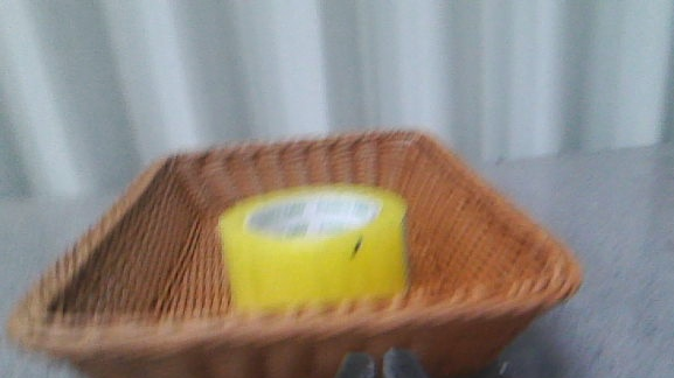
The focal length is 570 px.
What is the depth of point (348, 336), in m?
0.24
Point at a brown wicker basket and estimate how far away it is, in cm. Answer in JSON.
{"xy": [491, 250], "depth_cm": 33.3}
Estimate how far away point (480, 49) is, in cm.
66.7
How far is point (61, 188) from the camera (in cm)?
68.0
